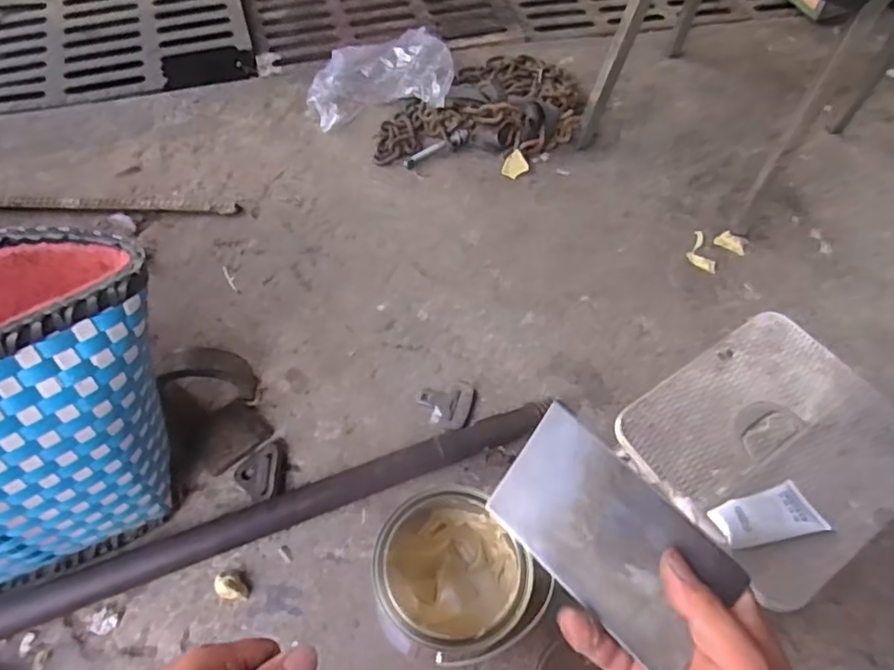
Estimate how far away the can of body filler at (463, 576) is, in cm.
66.0
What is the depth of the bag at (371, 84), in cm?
119.7
